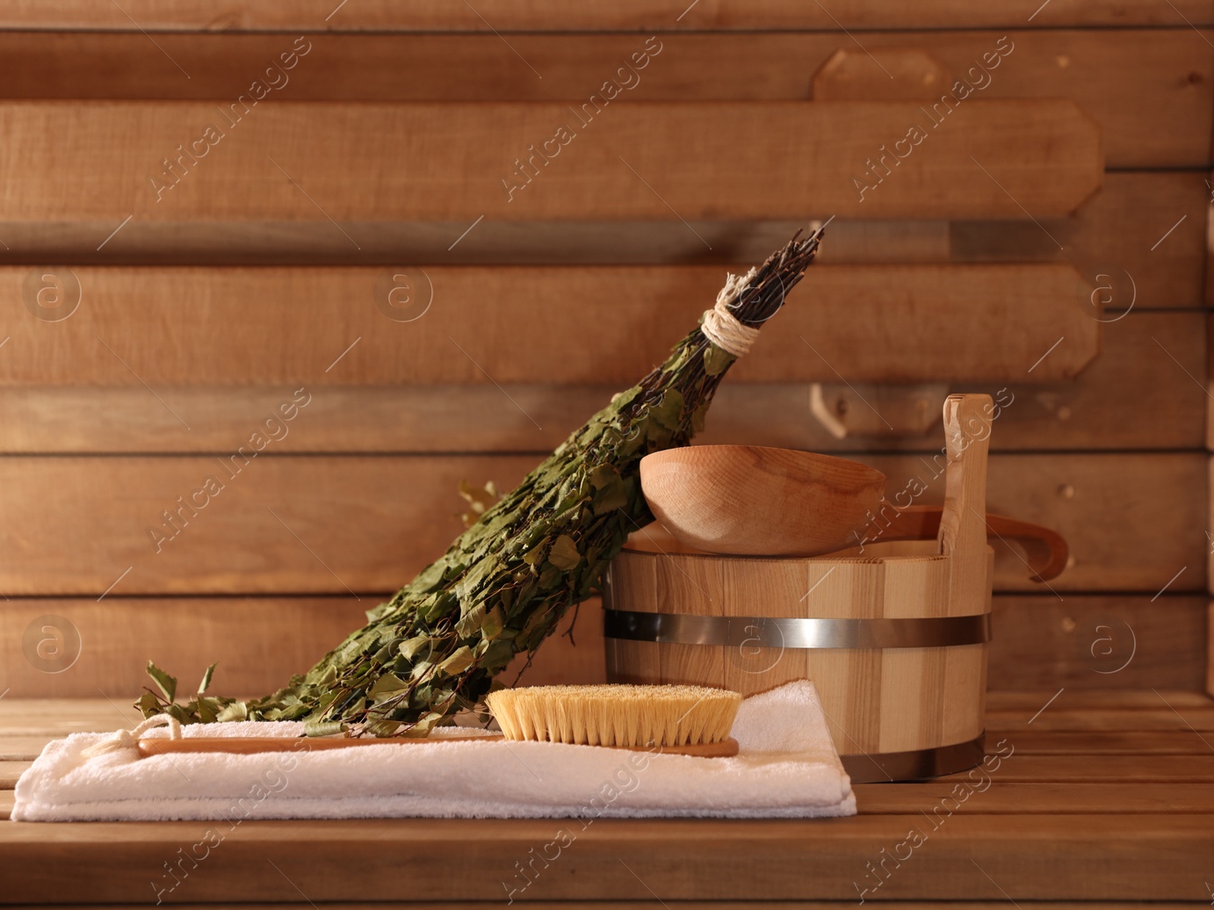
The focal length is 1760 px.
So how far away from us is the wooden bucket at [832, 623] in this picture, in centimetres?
~121.5 centimetres
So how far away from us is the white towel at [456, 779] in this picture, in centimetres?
~115.4 centimetres
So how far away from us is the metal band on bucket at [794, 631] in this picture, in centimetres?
~122.1 centimetres
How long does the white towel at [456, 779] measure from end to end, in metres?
~0.540 metres
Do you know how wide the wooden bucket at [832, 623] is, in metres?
~0.268 metres
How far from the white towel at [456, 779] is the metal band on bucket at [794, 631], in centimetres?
~25.7 centimetres
